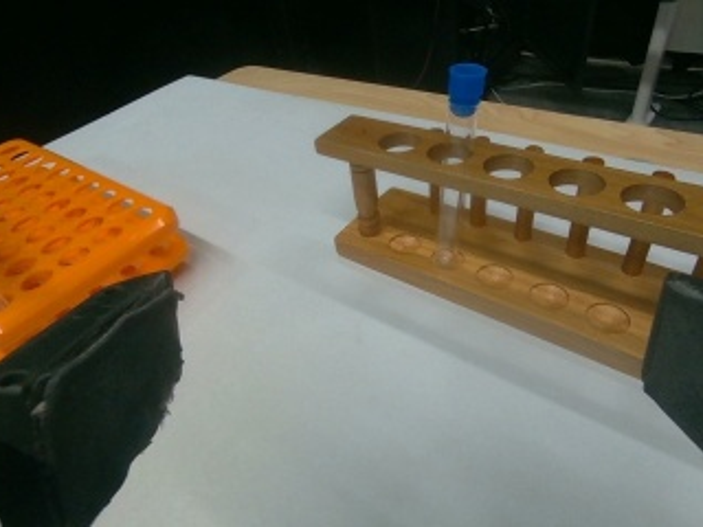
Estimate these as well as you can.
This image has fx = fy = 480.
depth difference (the surface at <501, 58> farther than the surface at <556, 304>): 166.4 centimetres
depth difference (the surface at <346, 343> farther than the surface at <249, 444>): 3.7 centimetres
depth to the surface at <462, 73>: 20.9 centimetres
viewer distance to the surface at <407, 174>: 23.6 centimetres
the surface at <554, 288> camera range: 25.1 centimetres
the surface at <556, 304> to the surface at <249, 444> straight line: 16.8 centimetres
Euclidean the surface at <501, 58>–the surface at <346, 343>: 196.1 centimetres
